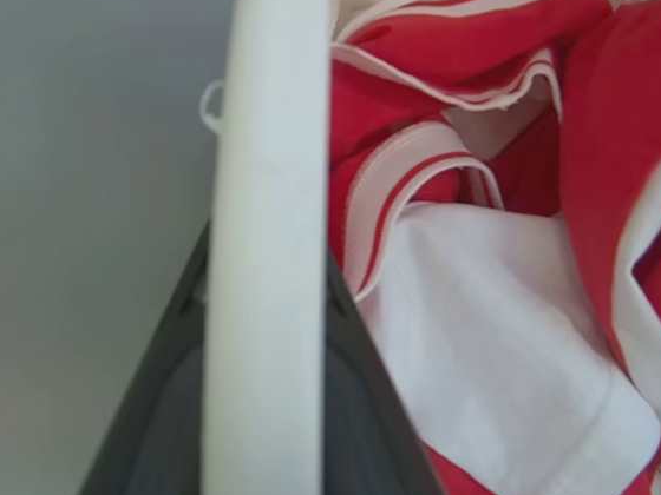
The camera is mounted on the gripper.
<question>Between the spot at [440, 255] and the spot at [425, 301], what's the distance? (Unit: cm) Format: JSON</question>
<answer>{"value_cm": 1.5}</answer>
<question>What depth does the camera see the spot at [425, 301] at? (Unit: cm) Format: JSON</question>
<answer>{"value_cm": 18.7}</answer>
<question>What's the depth to the spot at [616, 54]? (Unit: cm) Format: JSON</question>
<answer>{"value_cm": 17.4}</answer>
<question>Is the spot at [359, 186] less than 7 cm away from where the picture was taken? Format: JSON</question>
<answer>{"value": false}</answer>
